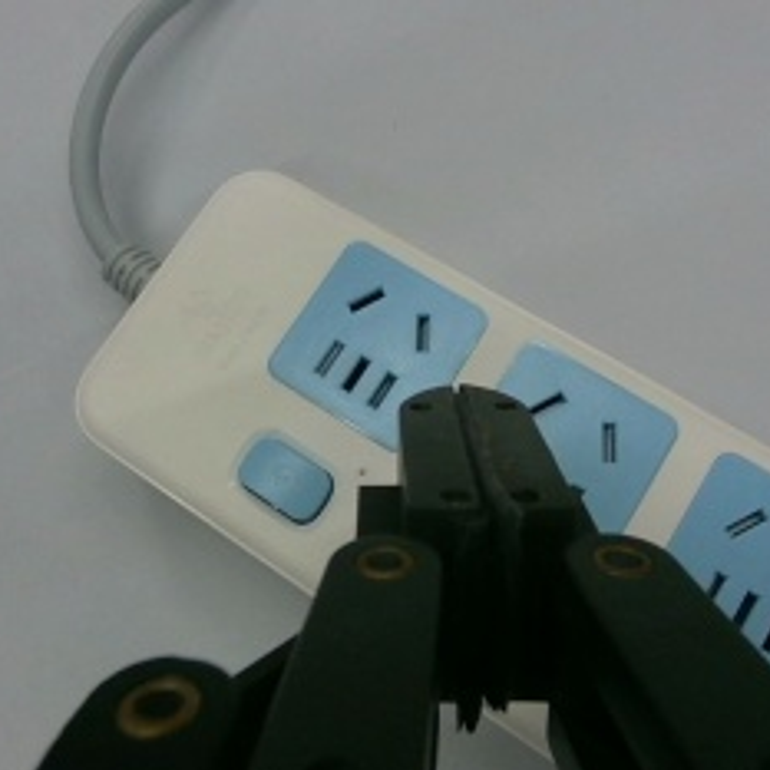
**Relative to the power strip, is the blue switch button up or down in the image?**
down

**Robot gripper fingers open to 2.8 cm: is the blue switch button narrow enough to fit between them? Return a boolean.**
true

